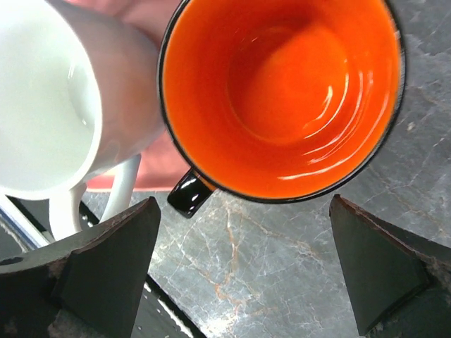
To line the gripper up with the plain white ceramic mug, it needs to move 11.9 cm to the left.
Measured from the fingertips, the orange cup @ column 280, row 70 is 8.2 cm away.
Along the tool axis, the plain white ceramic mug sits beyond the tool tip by 6.6 cm.
